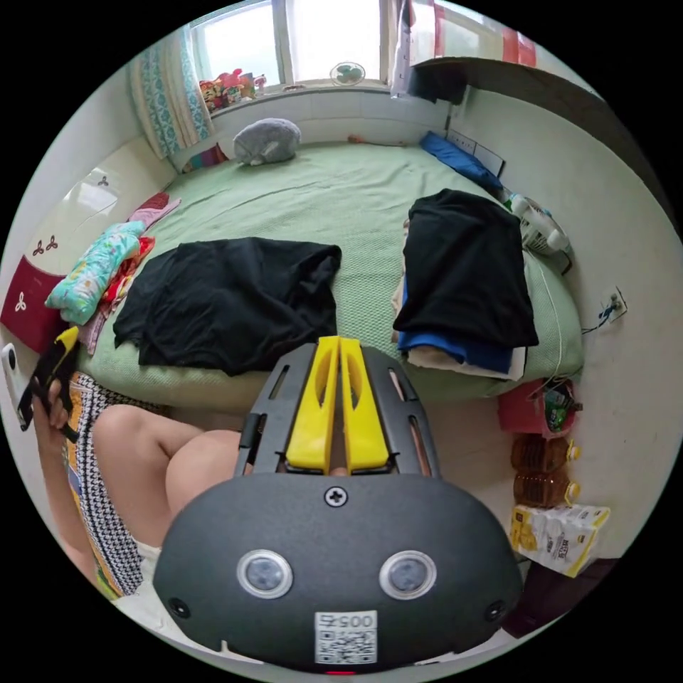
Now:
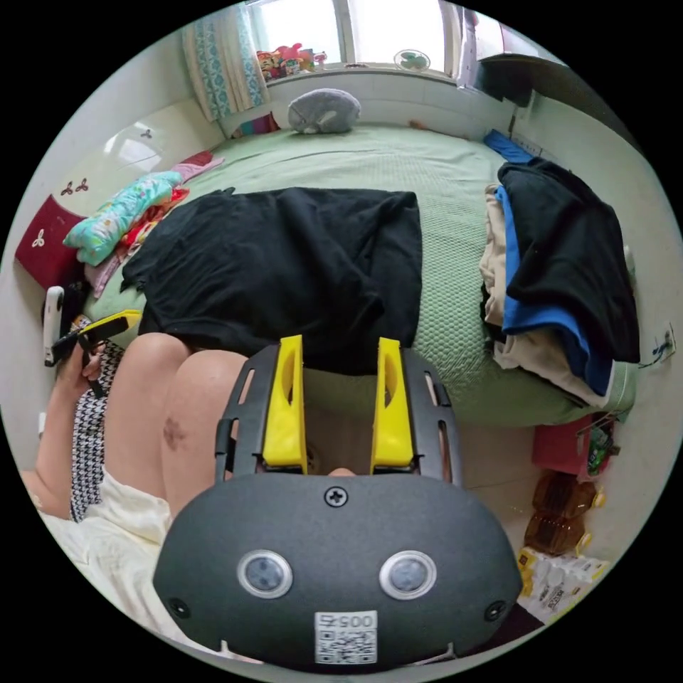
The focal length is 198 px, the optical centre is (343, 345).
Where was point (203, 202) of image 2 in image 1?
[177, 253]
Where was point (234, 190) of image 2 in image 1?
[201, 240]
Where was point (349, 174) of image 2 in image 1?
[296, 219]
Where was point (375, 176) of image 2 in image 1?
[317, 219]
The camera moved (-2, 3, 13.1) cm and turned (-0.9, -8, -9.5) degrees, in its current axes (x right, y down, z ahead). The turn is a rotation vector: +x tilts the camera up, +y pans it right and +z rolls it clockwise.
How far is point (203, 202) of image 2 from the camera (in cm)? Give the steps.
Match in image 1: (177, 253)
Lens distortion: too large to triangulate
Depth: about 37.4 cm
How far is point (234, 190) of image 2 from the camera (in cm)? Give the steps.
Match in image 1: (201, 240)
Lens distortion: too large to triangulate
Depth: about 41.9 cm
